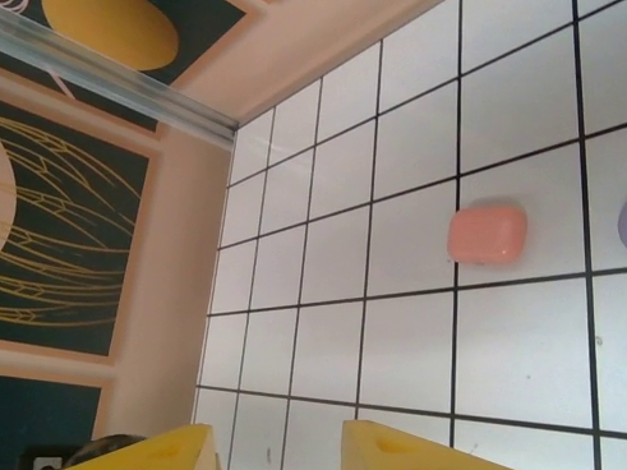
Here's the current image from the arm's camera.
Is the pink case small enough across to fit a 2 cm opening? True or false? false
